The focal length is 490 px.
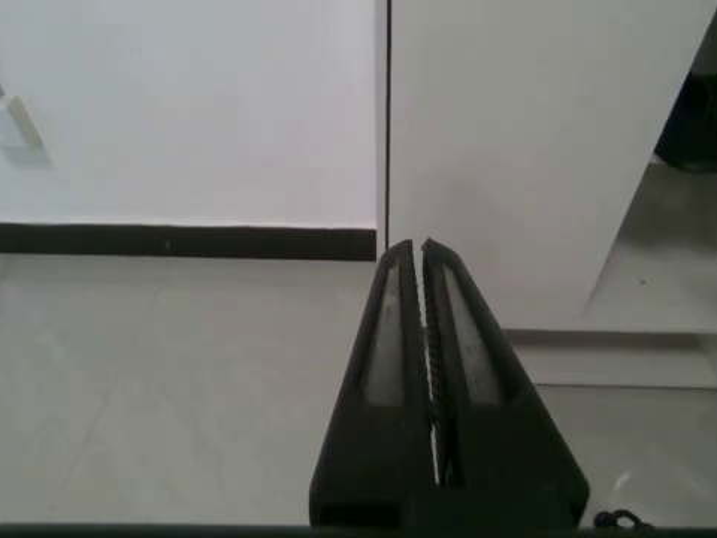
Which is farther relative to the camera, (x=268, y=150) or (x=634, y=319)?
(x=268, y=150)

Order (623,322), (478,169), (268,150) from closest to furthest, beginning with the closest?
(478,169)
(623,322)
(268,150)

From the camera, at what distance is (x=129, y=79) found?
0.657m

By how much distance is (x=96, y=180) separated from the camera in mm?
764

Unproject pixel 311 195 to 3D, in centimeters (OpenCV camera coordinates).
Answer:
(-7.2, -11.4, 75.8)

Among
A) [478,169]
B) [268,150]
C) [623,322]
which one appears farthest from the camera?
[268,150]

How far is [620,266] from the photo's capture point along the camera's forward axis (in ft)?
2.069

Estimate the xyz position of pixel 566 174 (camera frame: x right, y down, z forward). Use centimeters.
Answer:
(18.5, -8.4, 42.5)

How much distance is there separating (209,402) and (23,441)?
0.781ft

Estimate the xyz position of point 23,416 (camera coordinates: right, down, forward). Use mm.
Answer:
(-450, 198, 665)

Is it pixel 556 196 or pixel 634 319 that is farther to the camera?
pixel 634 319

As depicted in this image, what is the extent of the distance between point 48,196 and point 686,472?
0.999 m

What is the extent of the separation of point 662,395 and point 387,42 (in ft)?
2.011

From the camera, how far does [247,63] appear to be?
632mm

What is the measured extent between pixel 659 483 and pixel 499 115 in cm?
50.8

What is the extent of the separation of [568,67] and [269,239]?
1.793 feet

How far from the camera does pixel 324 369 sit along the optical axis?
0.692m

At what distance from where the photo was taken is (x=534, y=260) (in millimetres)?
499

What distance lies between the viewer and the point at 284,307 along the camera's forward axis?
765 millimetres

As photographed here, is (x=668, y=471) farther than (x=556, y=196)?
Yes

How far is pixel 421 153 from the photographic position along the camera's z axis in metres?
0.418

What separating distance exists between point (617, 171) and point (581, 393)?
372mm

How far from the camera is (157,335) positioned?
2.434ft
